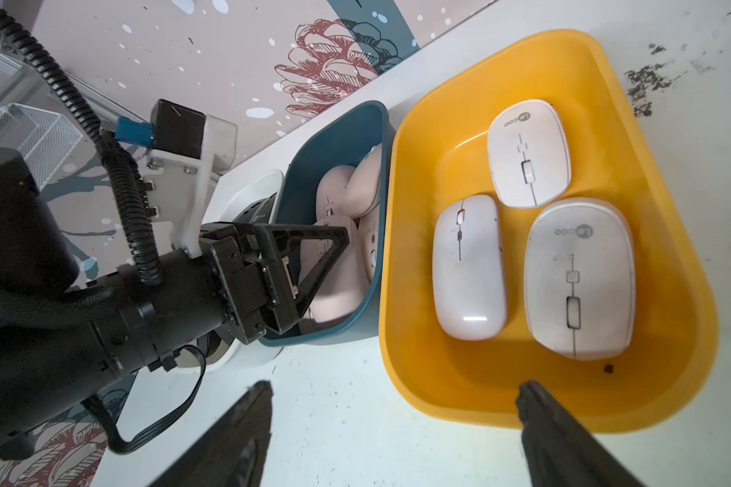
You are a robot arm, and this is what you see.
State the lateral offset of the blue bin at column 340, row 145 with respect to the gripper tips.
(a) 7.3 centimeters right
(b) 7.3 centimeters left
b
How far does the hand need to go straight ahead to be even with the blue bin?
(a) 19.1 centimeters
(b) 32.2 centimeters
b
